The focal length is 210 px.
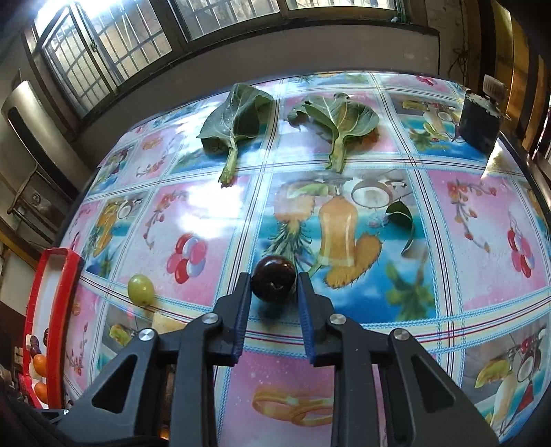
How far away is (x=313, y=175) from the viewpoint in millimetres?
176

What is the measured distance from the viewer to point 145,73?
2.961 feet

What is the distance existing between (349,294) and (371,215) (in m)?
0.060

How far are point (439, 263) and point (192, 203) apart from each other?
21.4 cm

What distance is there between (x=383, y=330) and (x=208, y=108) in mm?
374

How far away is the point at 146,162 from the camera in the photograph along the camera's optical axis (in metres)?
0.289

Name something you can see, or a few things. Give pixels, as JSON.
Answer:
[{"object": "tray", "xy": [61, 292]}]

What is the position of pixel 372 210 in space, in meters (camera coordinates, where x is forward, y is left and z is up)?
(0.143, -0.072, 0.012)

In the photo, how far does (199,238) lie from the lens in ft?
0.552

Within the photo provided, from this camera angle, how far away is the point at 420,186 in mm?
142

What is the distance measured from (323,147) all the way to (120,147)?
464mm

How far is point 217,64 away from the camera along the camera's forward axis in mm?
819

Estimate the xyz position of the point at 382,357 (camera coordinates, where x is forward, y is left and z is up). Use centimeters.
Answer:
(6.2, -4.2, -5.0)

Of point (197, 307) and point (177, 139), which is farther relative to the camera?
point (177, 139)

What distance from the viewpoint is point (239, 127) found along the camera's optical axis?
23.7cm

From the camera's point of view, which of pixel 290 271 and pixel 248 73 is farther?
pixel 248 73

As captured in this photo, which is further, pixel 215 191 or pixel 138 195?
pixel 138 195

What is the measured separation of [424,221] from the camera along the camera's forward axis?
12.6cm
